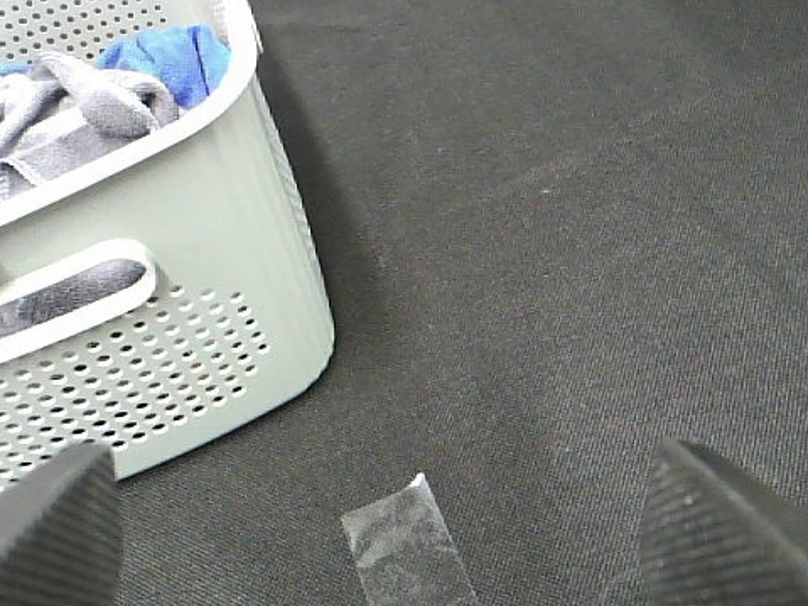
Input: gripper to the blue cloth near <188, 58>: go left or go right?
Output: left
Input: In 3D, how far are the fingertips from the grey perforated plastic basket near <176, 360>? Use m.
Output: 0.270m
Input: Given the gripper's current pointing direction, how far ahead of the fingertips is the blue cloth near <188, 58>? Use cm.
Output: 43.2cm
